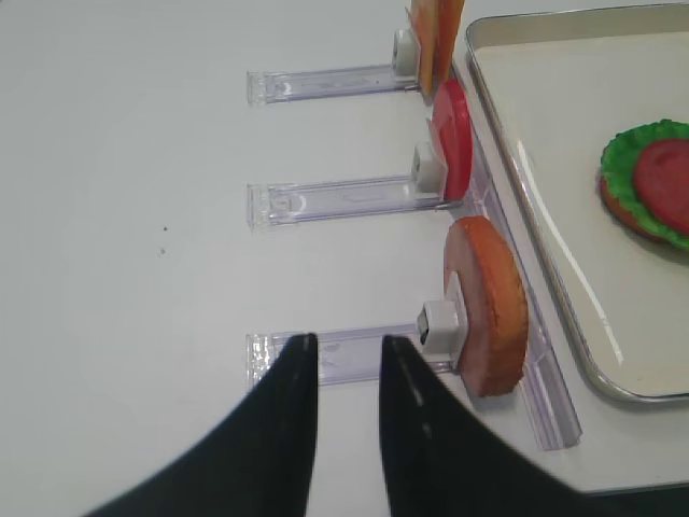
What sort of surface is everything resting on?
Everything rests on a smooth, plain white tabletop.

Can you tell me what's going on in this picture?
Dark gripper fingers reach over a white table where toy-like food pieces with white blocks attached stand along clear plastic strips, beside a metal-rimmed tray holding a small stack of brown, green and red pieces.

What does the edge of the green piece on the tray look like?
Ruffled and wavy

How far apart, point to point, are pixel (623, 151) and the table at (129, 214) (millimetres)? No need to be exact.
360 mm

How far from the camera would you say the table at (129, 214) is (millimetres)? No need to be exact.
388 mm

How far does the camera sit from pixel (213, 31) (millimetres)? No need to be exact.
488 mm

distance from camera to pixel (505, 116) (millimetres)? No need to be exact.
423 mm

